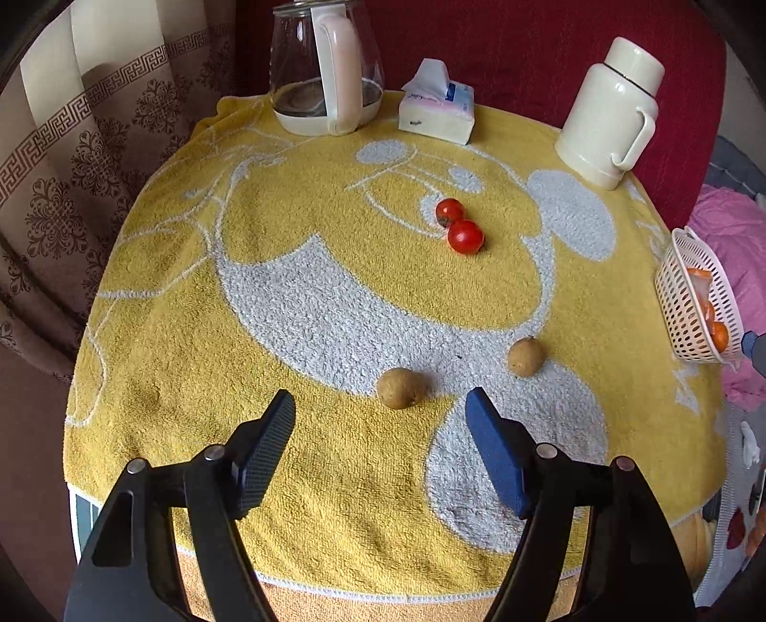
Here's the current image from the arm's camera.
In a NumPy image array indexed as img[row, col] with row 0 at the top, is the row index of the tissue pack smaller than that of the brown round fruit at <400, 387>? yes
If the picture loses rows of pixels from its bottom, does the brown round fruit at <400, 387> outlast the tissue pack? no
If someone assumed the brown round fruit at <400, 387> was exactly as large as the tissue pack, would they overestimate or underestimate the size of the brown round fruit at <400, 387>? overestimate
If a gripper carried one of them right in front of its camera, which would leave more of the scene visible, the tissue pack or the brown round fruit at <400, 387>? the brown round fruit
